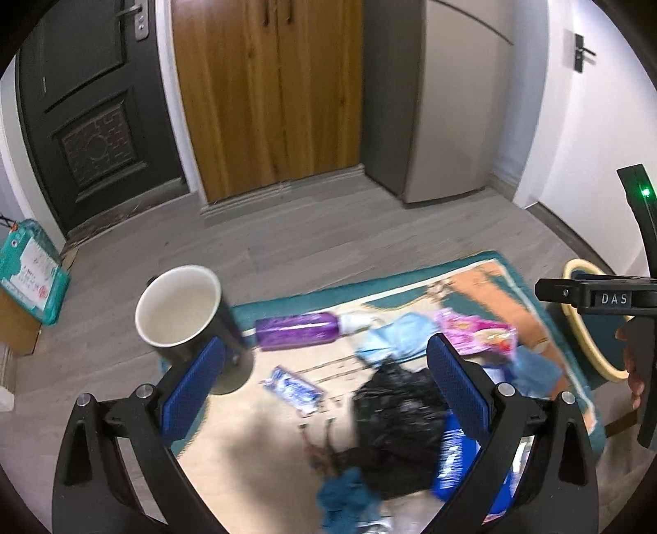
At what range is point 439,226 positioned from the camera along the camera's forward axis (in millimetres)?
800

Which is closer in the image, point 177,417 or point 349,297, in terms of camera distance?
point 177,417

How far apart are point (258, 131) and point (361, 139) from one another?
0.445 m

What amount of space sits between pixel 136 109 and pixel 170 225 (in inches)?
24.91

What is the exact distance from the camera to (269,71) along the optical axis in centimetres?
55.2

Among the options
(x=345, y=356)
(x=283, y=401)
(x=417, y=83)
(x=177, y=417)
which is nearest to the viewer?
(x=177, y=417)

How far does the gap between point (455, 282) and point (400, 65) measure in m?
0.690

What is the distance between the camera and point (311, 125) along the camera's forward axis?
73.6 cm

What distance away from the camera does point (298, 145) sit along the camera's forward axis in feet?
2.522

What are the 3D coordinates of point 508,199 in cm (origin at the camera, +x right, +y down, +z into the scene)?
(90.7, -34.8, 97.8)

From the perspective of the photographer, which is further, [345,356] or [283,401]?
[345,356]

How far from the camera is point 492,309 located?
28.8 centimetres

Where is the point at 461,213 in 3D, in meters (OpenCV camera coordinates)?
(0.523, -0.216, 0.859)

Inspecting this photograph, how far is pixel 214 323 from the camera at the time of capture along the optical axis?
17.0cm

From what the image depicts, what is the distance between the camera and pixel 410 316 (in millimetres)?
268

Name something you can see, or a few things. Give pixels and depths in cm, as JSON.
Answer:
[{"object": "purple bottle", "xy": [296, 331], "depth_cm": 25.5}]

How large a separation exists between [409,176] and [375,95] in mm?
324

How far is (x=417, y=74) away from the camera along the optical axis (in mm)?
533
